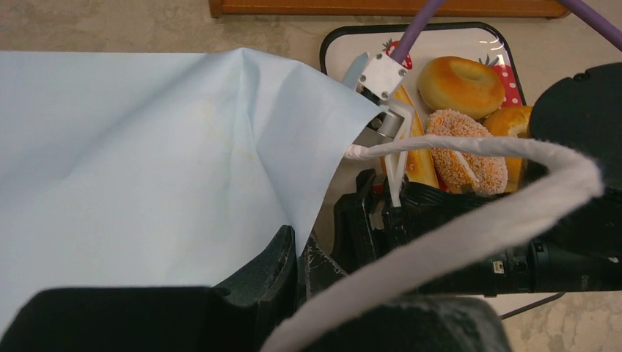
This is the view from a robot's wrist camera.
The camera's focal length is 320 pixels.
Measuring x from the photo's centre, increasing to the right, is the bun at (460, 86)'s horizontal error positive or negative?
Positive.

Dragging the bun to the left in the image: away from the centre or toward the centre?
Toward the centre.

